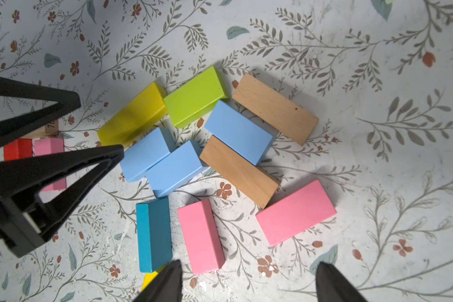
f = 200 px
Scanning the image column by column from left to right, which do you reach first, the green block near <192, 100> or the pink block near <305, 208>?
the green block

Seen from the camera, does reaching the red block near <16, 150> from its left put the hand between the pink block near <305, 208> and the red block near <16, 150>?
no

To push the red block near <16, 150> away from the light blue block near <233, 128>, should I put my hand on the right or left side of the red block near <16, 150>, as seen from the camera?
right

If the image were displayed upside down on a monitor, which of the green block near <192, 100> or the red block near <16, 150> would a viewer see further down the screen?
the green block

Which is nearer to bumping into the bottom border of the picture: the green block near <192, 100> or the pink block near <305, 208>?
the pink block

